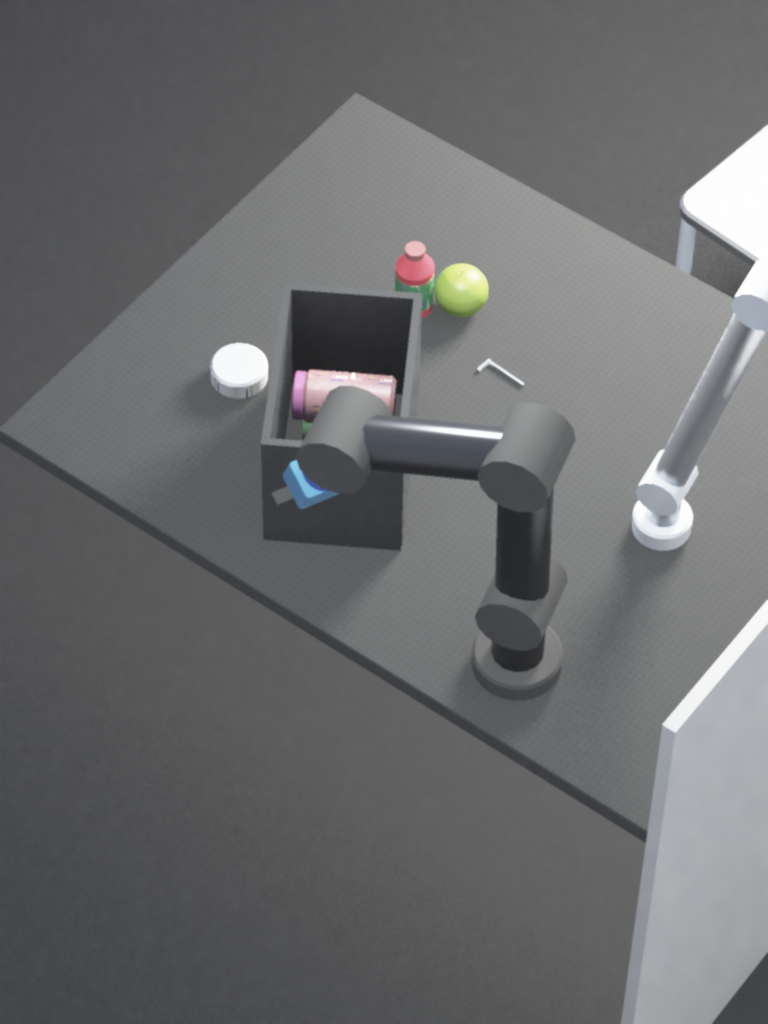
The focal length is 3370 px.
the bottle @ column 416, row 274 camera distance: 5.05 meters
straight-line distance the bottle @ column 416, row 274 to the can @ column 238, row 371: 0.31 meters
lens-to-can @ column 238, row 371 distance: 5.01 meters
